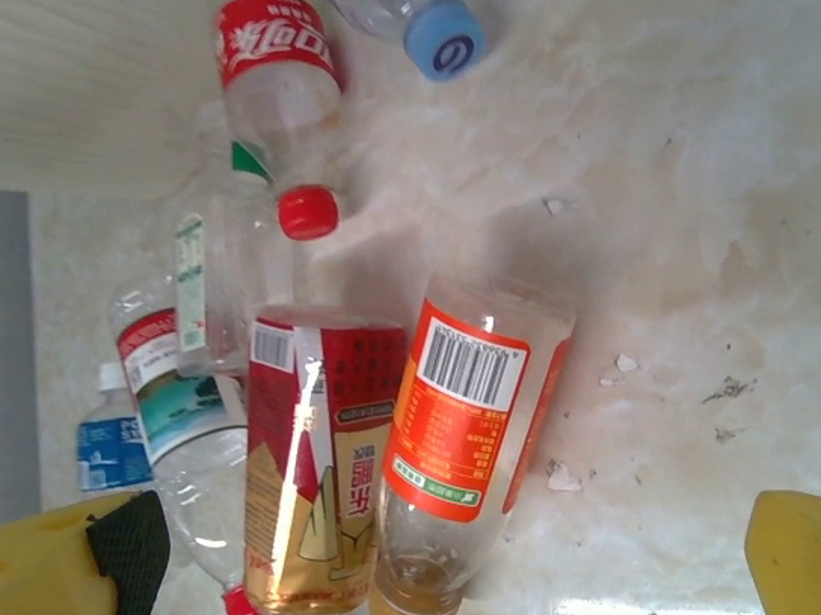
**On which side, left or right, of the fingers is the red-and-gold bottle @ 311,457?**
Left.

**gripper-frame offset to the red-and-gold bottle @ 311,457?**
62 millimetres to the left; 104 millimetres down; 135 millimetres forward.

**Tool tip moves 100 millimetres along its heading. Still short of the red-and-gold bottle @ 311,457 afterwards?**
Yes.

